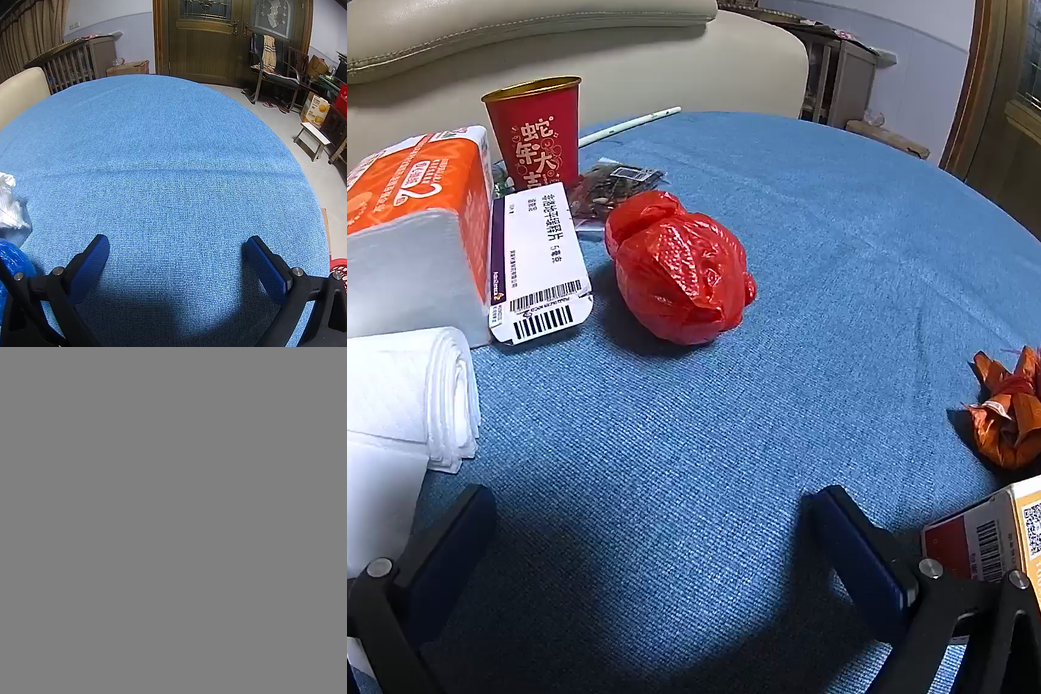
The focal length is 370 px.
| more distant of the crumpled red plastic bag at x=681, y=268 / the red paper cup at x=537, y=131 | The red paper cup |
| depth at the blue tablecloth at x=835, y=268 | 8.1 inches |
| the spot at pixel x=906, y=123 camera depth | 68.6 inches |
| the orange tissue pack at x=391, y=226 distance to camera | 3.5 inches |
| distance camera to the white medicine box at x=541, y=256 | 6.2 inches |
